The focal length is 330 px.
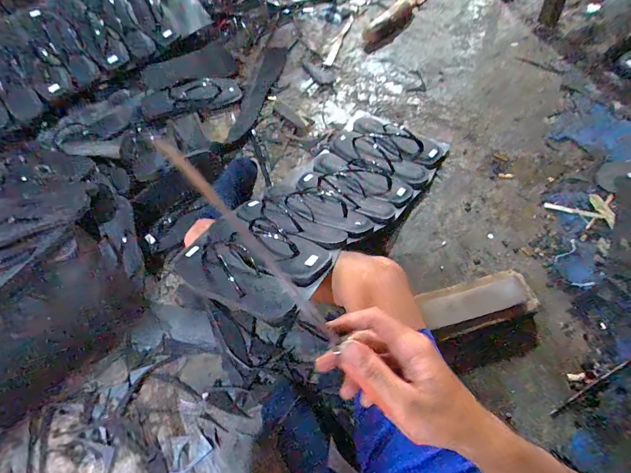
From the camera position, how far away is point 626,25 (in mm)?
1300

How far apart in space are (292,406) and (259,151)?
1.998 ft

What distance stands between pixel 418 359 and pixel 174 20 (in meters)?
1.150

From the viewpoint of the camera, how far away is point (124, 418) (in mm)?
588

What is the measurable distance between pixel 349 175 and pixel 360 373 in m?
0.589

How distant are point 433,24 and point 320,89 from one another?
50.9cm

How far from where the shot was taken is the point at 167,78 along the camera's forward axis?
3.086 ft

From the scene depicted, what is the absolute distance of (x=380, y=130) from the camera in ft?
2.895

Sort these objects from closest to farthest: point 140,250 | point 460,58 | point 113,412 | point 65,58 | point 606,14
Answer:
point 113,412, point 140,250, point 65,58, point 460,58, point 606,14

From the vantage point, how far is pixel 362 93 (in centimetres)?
98.3

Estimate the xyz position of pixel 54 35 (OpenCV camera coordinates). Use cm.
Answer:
(-70.3, -54.0, 89.8)

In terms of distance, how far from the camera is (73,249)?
26.18 inches

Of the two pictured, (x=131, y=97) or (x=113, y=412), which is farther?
(x=131, y=97)

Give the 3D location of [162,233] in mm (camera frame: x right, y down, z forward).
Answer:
(-327, -5, 715)

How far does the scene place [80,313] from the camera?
658 mm

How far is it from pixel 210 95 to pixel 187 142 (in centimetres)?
16.9

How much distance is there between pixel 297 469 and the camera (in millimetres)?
518

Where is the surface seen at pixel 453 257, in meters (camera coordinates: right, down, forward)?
(0.295, 0.045, 0.714)

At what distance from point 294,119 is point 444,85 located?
1.506 ft

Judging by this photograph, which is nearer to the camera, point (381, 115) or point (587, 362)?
point (587, 362)

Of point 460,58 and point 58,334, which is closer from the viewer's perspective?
point 58,334

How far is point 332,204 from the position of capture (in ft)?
2.334

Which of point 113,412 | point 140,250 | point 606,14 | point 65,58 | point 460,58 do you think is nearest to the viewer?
point 113,412
